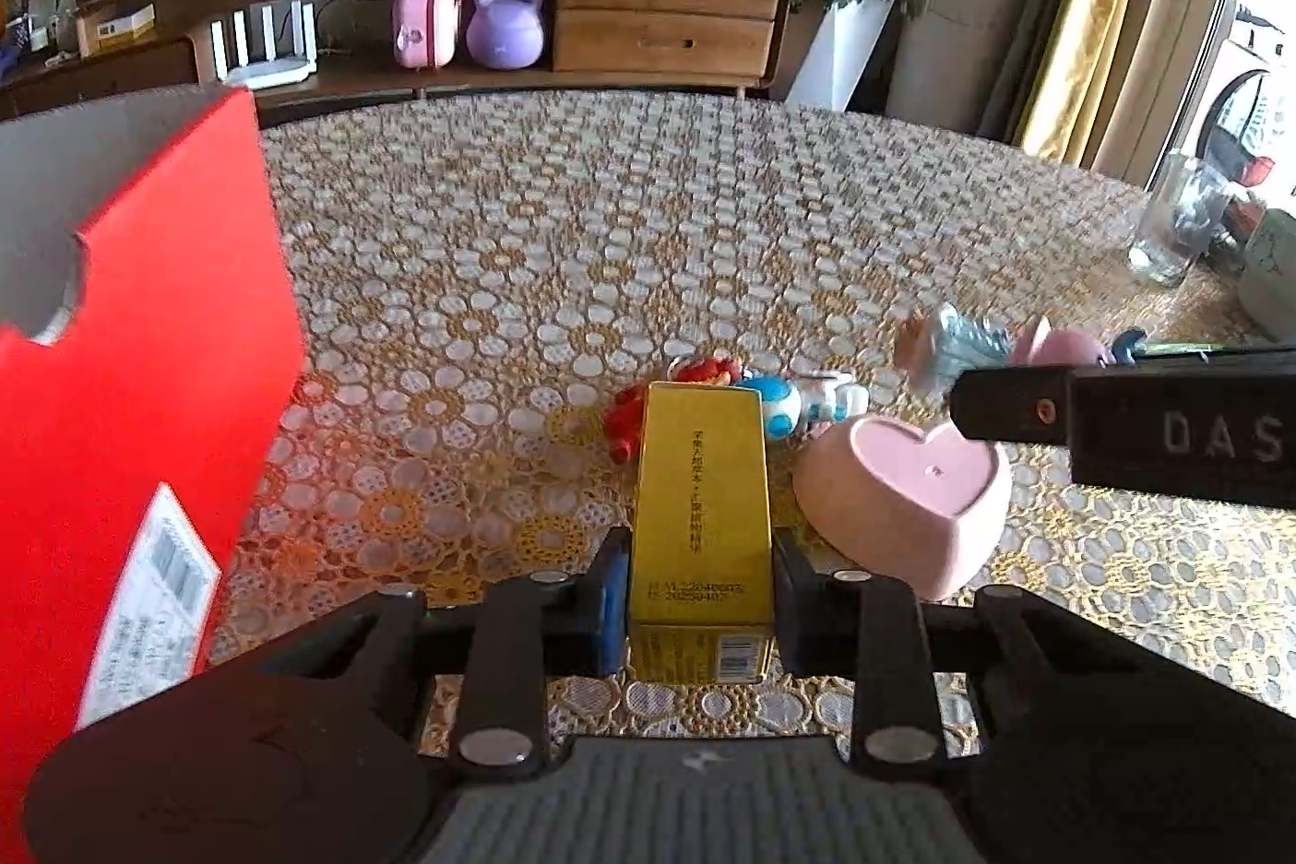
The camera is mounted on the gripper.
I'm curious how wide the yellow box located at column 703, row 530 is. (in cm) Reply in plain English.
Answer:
In reality, the yellow box located at column 703, row 530 is 2.9 cm wide.
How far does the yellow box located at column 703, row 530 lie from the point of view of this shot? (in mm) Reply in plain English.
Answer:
The distance from the camera to the yellow box located at column 703, row 530 is 141 mm.
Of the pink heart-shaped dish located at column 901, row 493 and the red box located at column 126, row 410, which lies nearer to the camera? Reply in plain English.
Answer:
Between the pink heart-shaped dish located at column 901, row 493 and the red box located at column 126, row 410, the lens is nearest to the red box.
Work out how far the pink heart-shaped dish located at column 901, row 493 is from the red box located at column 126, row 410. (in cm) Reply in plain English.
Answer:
The straight-line distance between the pink heart-shaped dish located at column 901, row 493 and the red box located at column 126, row 410 is 20.4 cm.
